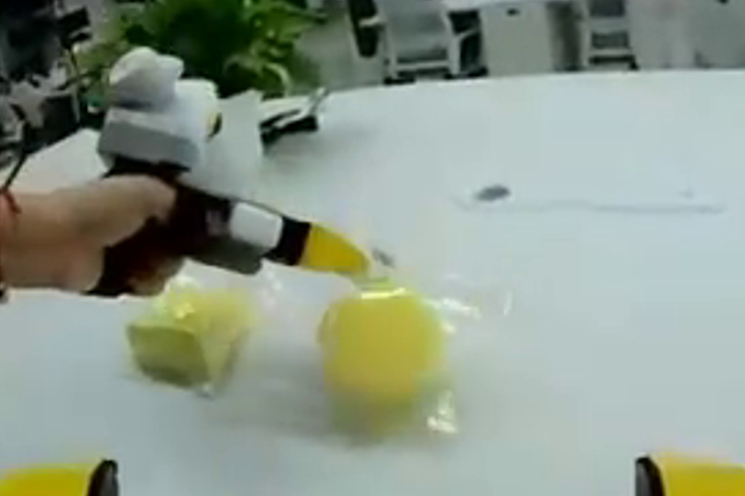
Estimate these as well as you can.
Reading across the image the way English is read, which one comes later, the rounded yellow block seen at [382, 338] or the plant seen at [236, 31]? The rounded yellow block.
Under the rule 'ignore the rounded yellow block seen at [382, 338] unless it is the farther of it and the plant seen at [236, 31] from the lens', is the rounded yellow block seen at [382, 338] ignored? Yes.
In a Cartesian frame with y pointing up over the image, would subtracting the y of the dangling yellow silicone block seen at [187, 338] from the y of the plant seen at [236, 31] give a positive or negative number? Positive.
Which way, left or right, should the view swing so the shot moves off the dangling yellow silicone block seen at [187, 338] and onto the rounded yellow block seen at [382, 338]? Right.
